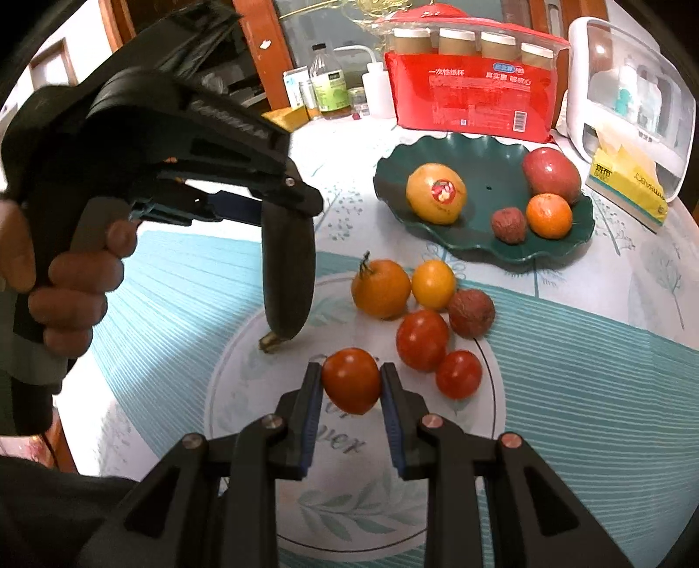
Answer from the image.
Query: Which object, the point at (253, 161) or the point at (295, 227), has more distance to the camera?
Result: The point at (295, 227), I'd say.
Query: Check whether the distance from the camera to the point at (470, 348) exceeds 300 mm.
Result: no
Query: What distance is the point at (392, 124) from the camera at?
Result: Roughly 428 mm.
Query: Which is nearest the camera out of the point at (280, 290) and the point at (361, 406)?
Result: The point at (361, 406) sits closer.
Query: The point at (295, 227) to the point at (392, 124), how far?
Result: About 424 mm.
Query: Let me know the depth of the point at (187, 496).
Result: Roughly 41 mm from the viewpoint.
